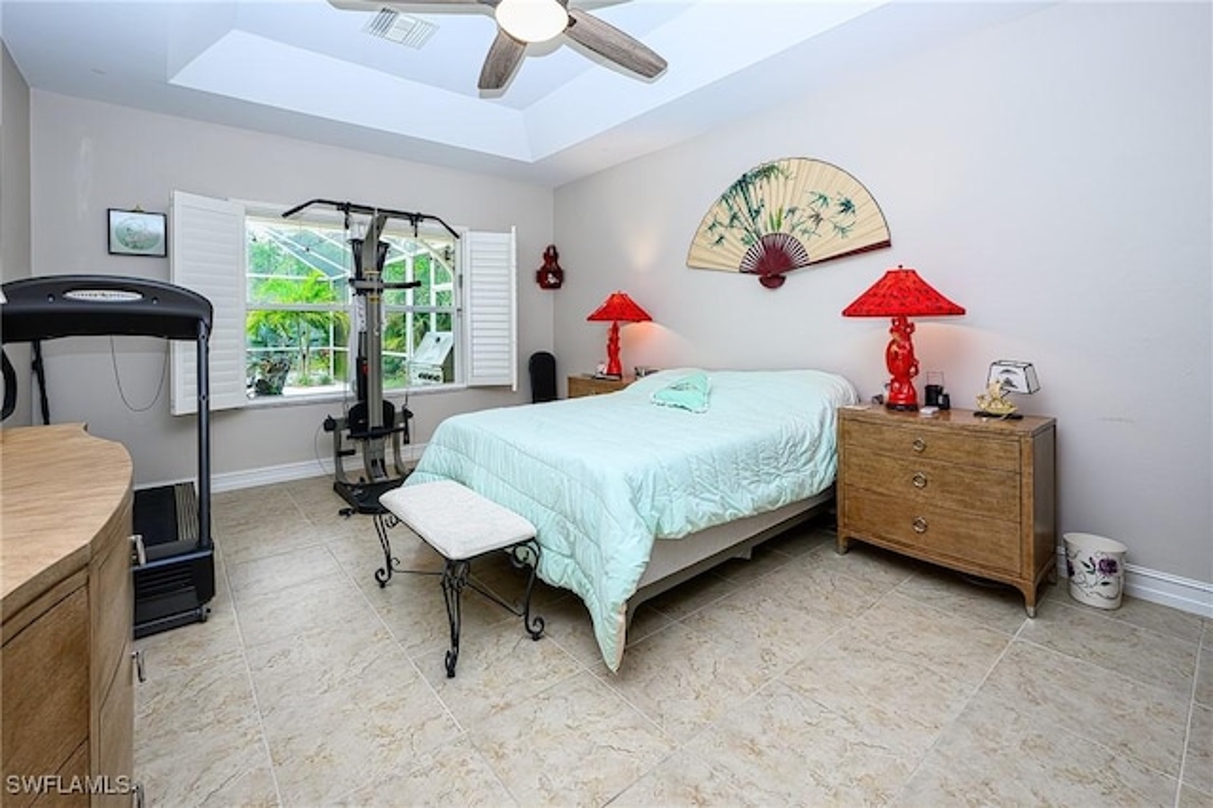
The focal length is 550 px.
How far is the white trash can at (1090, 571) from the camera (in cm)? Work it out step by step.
Edges: (1094, 534), (1094, 607)
Real size: about 31.0 cm
Size in pixels = 607 - 534 = 73 px
Distance = focal length * real size / size in pixels = 550 * 31.0 / 73 = 233.6 cm
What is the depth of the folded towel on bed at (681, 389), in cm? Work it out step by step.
Edges: (652, 394), (710, 394)
Real size: about 33.9 cm
Size in pixels = 710 - 652 = 58 px
Distance = focal length * real size / size in pixels = 550 * 33.9 / 58 = 321.5 cm
